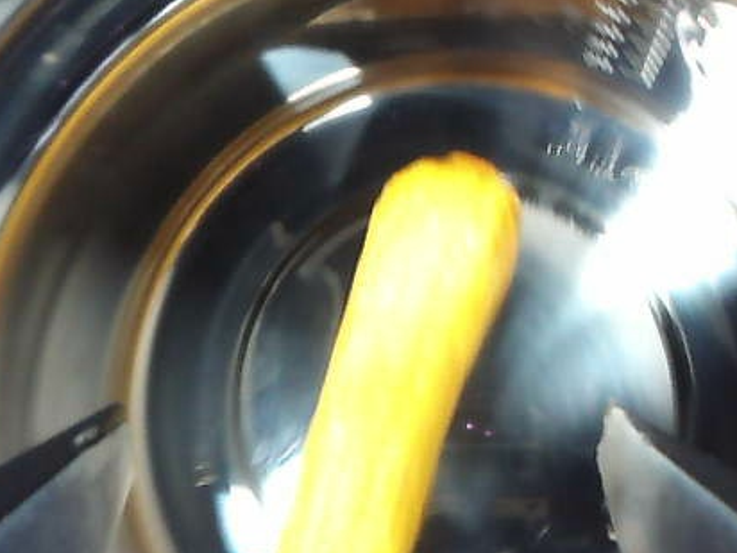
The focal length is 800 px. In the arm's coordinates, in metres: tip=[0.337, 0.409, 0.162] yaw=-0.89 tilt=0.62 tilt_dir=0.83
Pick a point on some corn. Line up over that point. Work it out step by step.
Corn: at (398, 416)
Where the gripper would land: (390, 438)
Gap right in the picture ≈ 0.002 m
Gap up in the picture ≈ 0.005 m
Picture right, in the arm's axes = (cos(yaw), sin(yaw)) = (cos(-0.89), sin(-0.89)) = (0.629, -0.777)
Picture up, in the arm's axes = (-sin(yaw), cos(yaw)) = (0.777, 0.629)
Move = gap right × picture right + gap up × picture up = 0.002 × (0.629, -0.777) + 0.005 × (0.777, 0.629) = (0.005, 0.002) m
Goal = tip + move = (0.337, 0.409) + (0.005, 0.002) = (0.342, 0.411) m
Length of the move = √(0.005² + 0.002²) = 0.005 m
Already lined up (within 0.02 m)? 0.005 < 0.02, so yes
